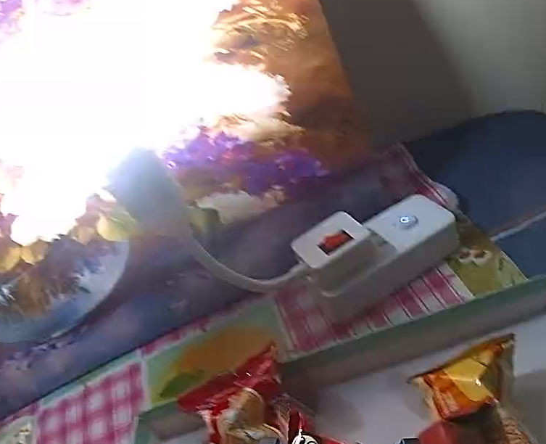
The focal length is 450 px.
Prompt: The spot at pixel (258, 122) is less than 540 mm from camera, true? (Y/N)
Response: Y

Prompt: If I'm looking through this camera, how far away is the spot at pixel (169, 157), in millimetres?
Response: 322

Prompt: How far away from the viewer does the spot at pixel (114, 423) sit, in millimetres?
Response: 310

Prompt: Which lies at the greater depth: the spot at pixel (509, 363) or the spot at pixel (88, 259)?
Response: spot at pixel (88, 259)

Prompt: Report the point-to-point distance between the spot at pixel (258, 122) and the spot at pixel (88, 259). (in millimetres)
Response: 167

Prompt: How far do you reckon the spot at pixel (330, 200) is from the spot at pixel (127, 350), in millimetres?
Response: 212

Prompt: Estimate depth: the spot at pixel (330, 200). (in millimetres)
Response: 348

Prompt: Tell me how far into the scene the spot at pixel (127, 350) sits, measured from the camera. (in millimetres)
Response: 363

